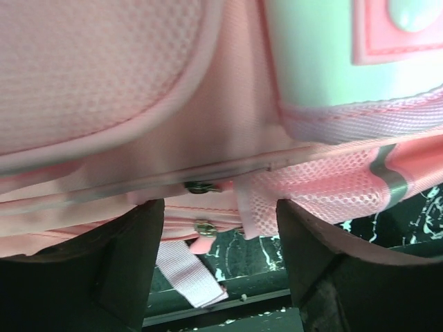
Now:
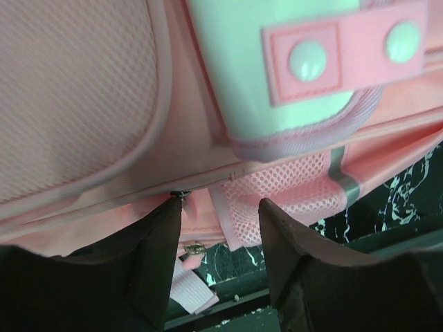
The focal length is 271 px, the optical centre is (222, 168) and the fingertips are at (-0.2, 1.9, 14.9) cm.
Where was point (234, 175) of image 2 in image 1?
[274, 165]
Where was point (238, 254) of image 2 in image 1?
[252, 251]
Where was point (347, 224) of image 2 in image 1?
[374, 232]
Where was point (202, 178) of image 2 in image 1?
[233, 166]
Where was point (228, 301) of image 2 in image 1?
[235, 299]
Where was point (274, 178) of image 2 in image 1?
[310, 168]
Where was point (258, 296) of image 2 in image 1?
[269, 297]
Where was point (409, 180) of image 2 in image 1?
out of view
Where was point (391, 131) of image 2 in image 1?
out of view
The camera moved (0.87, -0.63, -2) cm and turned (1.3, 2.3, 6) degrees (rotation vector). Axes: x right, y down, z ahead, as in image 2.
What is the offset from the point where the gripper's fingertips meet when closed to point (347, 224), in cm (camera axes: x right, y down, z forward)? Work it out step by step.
Same point in image 1: (374, 232)
Lens distortion: small
Without the rotation = (374, 232) rotated by (-1.3, -2.3, -6) degrees = (367, 222)
Shift in x = 367 - 347 = 20 px
Pixels from centre = 367 - 222 = 145 px
Depth = (focal length * move right - pixels from centre * move ahead) / shift = (271 * 0.87 - 145 * (-2)) / 20 = (235.77 - (-290)) / 20 = 525.77 / 20 = 26.3 cm
Right of the camera ~ 12.3 cm
Down from the camera ~ 5.5 cm
Offset = (right, down, depth) - fingertips = (12.3, 5.5, 26.3) - (-0.2, 1.9, 14.9) = (12.5, 3.6, 11.4) cm
Would closing now pinch that exact spot? no
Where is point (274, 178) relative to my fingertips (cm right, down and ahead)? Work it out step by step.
Same point in image 1: (310, 168)
Lens distortion: small
Without the rotation = (310, 168) rotated by (-1.3, -2.3, -6) degrees = (298, 166)
Shift in x = 298 - 274 = 24 px
Pixels from centre = 298 - 222 = 76 px
Depth = (focal length * move right - pixels from centre * move ahead) / shift = (271 * 0.87 - 76 * (-2)) / 24 = (235.77 - (-152)) / 24 = 387.77 / 24 = 16.2 cm
Right of the camera = (x - centre x) * depth / focal length = (274 - 222) * 16.2 / 271 = 3.1 cm
Down from the camera = (y - centre y) * depth / focal length = (178 - 168) * 16.2 / 271 = 0.6 cm
Offset = (right, down, depth) - fingertips = (3.1, 0.6, 16.2) - (-0.2, 1.9, 14.9) = (3.3, -1.3, 1.3) cm
Would closing now pinch that exact spot? no
